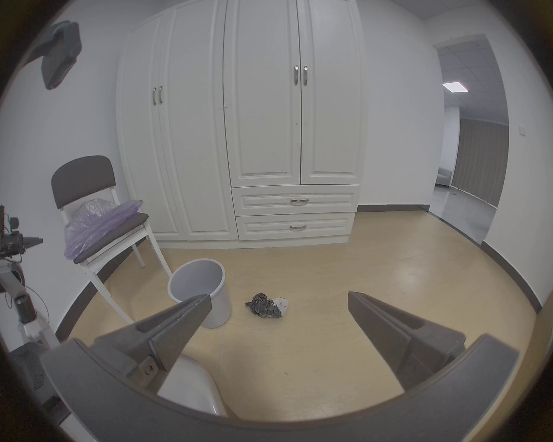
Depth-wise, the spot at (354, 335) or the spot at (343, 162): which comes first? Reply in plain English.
Between the spot at (354, 335) and the spot at (343, 162), the one closer to the camera is the spot at (354, 335).
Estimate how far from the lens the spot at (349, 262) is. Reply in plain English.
From where the picture was taken, the spot at (349, 262) is about 88.8 centimetres away.
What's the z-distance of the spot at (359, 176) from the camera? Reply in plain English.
The spot at (359, 176) has a depth from the camera of 83.2 centimetres.
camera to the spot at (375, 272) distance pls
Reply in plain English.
The spot at (375, 272) has a depth from the camera of 78.8 centimetres.
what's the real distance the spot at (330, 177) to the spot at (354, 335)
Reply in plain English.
Straight-line distance, the spot at (330, 177) to the spot at (354, 335): 81.0 centimetres.
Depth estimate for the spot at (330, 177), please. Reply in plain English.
The estimated depth of the spot at (330, 177) from the camera is 83.3 centimetres.
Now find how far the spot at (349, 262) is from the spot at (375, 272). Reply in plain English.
The spot at (375, 272) and the spot at (349, 262) are 17.8 centimetres apart.
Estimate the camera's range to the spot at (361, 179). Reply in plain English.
In this image, the depth of the spot at (361, 179) is roughly 84.2 centimetres.
